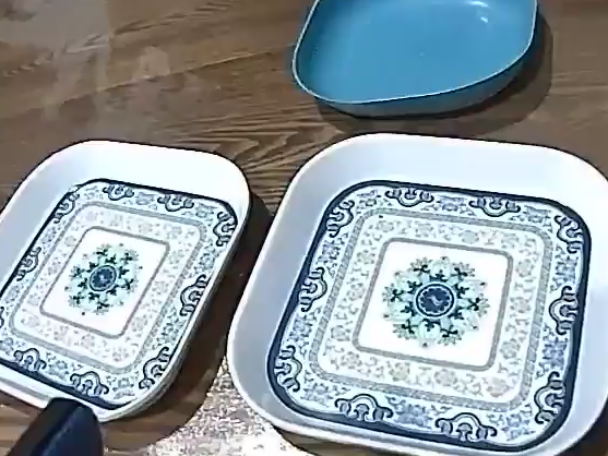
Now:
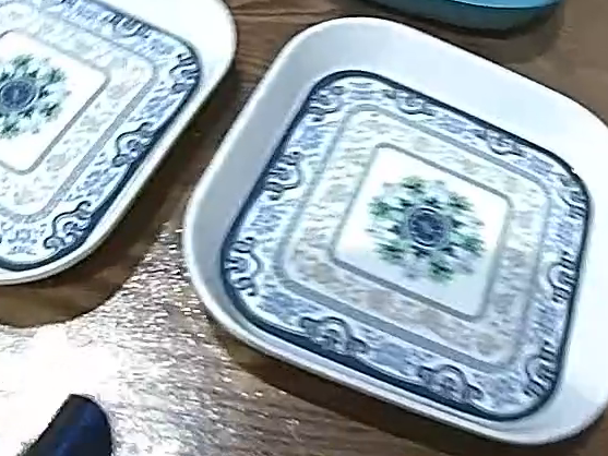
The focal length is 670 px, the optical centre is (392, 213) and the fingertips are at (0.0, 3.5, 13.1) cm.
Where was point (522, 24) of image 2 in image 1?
[506, 88]
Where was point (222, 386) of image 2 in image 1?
out of view
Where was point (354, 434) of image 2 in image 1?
out of view
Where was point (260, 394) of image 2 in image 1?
out of view
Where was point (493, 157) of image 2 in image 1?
[491, 221]
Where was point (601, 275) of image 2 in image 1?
[598, 300]
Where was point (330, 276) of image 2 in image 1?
[357, 361]
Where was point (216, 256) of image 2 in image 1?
[264, 366]
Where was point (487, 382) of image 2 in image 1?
[500, 419]
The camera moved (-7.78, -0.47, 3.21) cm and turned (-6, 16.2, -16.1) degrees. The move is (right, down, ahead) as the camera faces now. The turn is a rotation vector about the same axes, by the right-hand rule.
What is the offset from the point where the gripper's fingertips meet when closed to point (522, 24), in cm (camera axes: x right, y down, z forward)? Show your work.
Match in image 1: (506, 88)
Lens distortion: small
Without the rotation = (506, 88) rotated by (6, -16.2, 16.1) degrees = (358, 27)
Shift in x = 358 - 522 = -164 px
Pixels from centre = 358 - 392 = -34 px
Depth = (focal length * move right - pixels from centre * move ahead) / shift = (670 * (-7.78) - (-34) * 3.21) / (-164) = (-5212.6 - (-109.14)) / (-164) = -5103.46 / (-164) = 31.1 cm
Right of the camera ~ 6.3 cm
Down from the camera ~ -9.1 cm
Offset = (right, down, depth) - fingertips = (6.3, -9.1, 31.1) - (0.0, 3.5, 13.1) = (6.3, -12.6, 18.0) cm
Between the fingers? no
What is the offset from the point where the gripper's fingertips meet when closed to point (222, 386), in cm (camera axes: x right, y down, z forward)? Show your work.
Match in image 1: out of view, so can't triangulate
Depth by eye ~ 19.1 cm
Right of the camera ~ -5.1 cm
Down from the camera ~ 5.2 cm
Offset = (right, down, depth) - fingertips = (-5.1, 5.2, 19.1) - (0.0, 3.5, 13.1) = (-5.1, 1.7, 6.0) cm
Between the fingers? no
